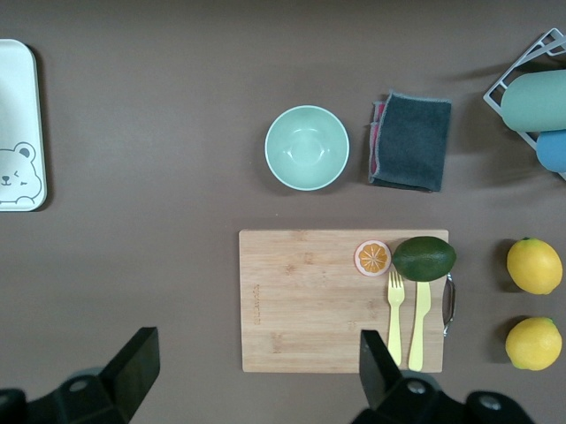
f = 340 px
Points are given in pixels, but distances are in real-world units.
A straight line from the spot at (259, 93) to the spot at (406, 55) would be 23.2 cm long.
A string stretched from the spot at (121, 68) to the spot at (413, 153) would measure 47.3 cm.
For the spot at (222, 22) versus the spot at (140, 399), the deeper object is the spot at (222, 22).
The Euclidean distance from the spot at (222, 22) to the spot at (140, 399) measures 54.0 cm.
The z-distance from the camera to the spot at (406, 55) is 52.0 cm.
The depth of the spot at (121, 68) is 53.6 cm.
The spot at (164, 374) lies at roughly 58.3 cm from the camera.
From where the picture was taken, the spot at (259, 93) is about 53.3 cm away.
